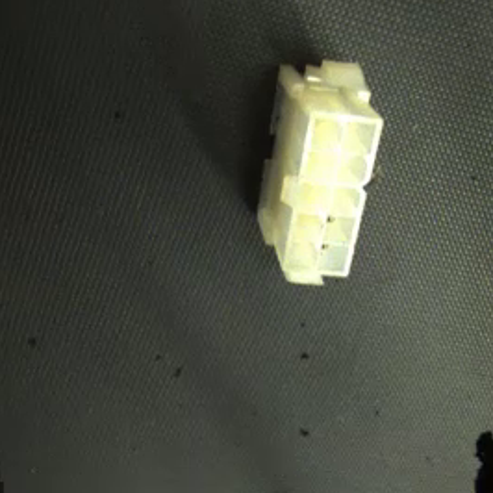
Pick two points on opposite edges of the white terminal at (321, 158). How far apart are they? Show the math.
Actual size ≈ 3.4 cm
Opposite edges: (302, 284), (336, 61)
Size in pixels = sqrt((336 - 302)^2 + (284 - 61)^2) = 226 px
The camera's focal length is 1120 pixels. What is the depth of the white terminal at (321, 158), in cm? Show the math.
Depth = focal length * actual size / size in pixels = 1120 * 3.4 / 226 = 16.8 cm
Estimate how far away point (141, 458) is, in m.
0.207
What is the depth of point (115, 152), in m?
0.176
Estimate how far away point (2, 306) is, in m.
0.188
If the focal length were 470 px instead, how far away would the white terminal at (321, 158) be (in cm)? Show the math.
Depth = focal length * actual size / size in pixels = 470 * 3.4 / 226 = 7.1 cm
